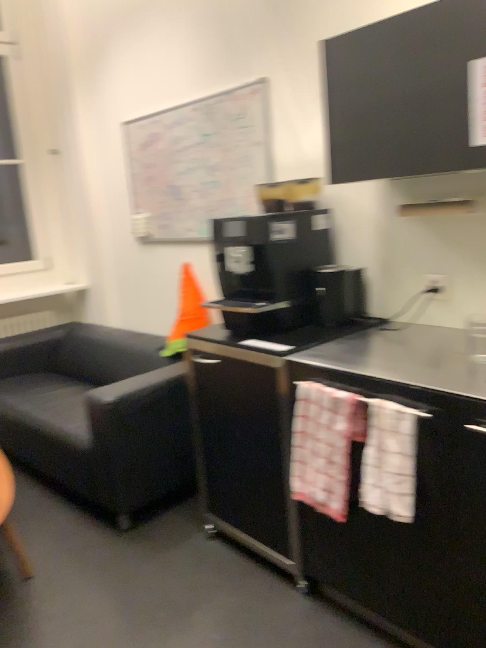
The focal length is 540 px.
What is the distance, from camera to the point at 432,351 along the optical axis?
1777mm

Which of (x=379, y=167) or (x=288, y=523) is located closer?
(x=379, y=167)

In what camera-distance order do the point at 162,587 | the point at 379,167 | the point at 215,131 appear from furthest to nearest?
the point at 215,131
the point at 162,587
the point at 379,167

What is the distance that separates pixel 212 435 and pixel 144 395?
0.37 meters

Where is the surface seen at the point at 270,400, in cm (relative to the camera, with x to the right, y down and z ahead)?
(10, 29, 190)

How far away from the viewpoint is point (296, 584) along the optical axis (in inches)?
77.4

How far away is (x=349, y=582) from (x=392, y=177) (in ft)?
4.21

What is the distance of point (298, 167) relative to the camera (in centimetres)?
233

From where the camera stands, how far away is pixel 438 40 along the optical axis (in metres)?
1.48

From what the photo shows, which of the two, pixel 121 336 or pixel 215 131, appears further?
pixel 121 336

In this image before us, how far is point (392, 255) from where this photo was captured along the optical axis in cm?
212

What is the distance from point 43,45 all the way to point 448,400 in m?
3.35

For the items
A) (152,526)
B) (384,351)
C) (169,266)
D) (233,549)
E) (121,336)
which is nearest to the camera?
(384,351)

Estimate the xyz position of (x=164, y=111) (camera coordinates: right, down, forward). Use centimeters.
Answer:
(-41, -110, 290)

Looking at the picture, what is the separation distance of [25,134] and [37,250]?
80cm

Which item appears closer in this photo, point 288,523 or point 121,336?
point 288,523

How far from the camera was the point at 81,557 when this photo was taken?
2.27m

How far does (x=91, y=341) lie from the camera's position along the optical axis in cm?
338

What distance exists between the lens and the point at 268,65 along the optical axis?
245 centimetres

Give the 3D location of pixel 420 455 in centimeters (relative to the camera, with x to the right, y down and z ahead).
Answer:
(48, 38, 147)

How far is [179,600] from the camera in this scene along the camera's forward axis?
1.97 metres

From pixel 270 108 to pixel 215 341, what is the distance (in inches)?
45.0

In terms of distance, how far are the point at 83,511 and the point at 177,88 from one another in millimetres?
2245
